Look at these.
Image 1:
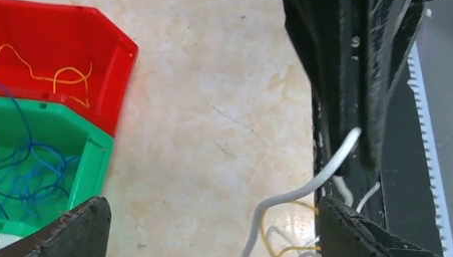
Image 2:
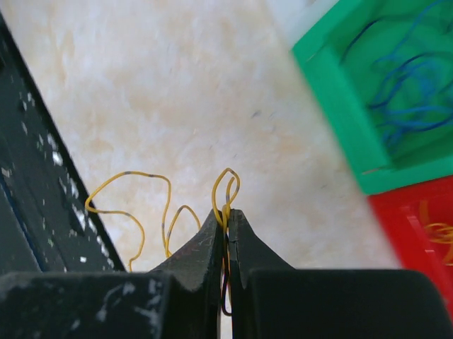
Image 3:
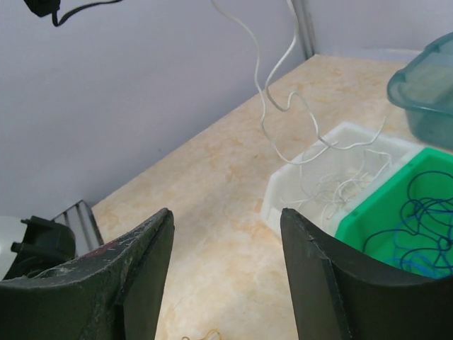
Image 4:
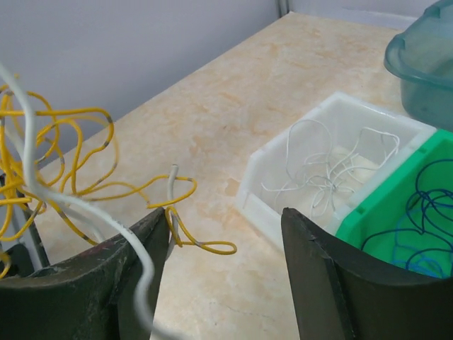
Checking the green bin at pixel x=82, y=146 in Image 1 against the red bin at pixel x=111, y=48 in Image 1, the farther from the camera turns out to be the red bin.
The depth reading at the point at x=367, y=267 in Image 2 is 24.1 cm.
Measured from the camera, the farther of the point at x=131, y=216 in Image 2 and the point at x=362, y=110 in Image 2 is the point at x=131, y=216 in Image 2.
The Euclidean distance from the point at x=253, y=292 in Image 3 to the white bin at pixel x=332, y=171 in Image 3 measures 20.2 cm.
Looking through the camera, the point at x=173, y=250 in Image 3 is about 48.2 cm away.
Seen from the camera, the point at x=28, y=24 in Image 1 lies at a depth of 45.6 cm.
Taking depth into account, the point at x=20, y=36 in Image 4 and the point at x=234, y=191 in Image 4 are 43.2 cm apart.
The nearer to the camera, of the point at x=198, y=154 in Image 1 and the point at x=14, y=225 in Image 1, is the point at x=14, y=225 in Image 1.
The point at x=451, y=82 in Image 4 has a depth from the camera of 31.7 cm.
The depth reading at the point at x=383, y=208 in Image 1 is 43.5 cm.
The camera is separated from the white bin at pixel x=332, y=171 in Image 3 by 43.9 cm.
